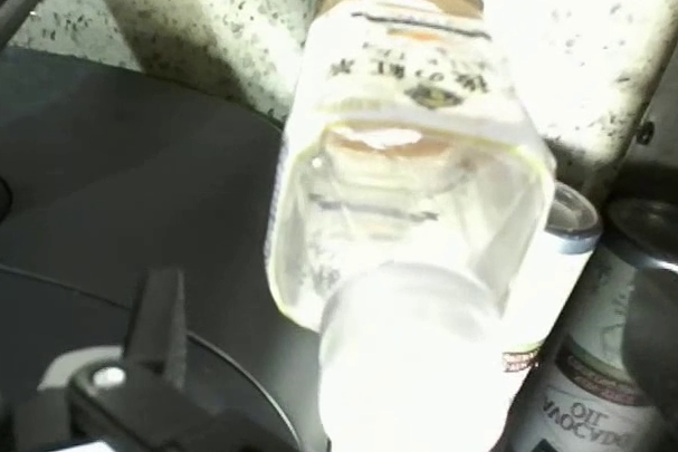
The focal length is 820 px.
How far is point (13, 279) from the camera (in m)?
0.204
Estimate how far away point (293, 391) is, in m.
0.224
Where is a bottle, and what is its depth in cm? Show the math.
Position in the image: (412, 198)
Opposite edges: (274, 194), (528, 244)
Apparent span = sqrt((528 - 274)**2 + (244 - 194)**2) = 259 px
True span ~ 5.4 cm
Distance from the camera = focal length * true span / apparent span = 820 * 5.4 / 259 = 17.1 cm
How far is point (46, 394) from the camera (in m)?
0.118
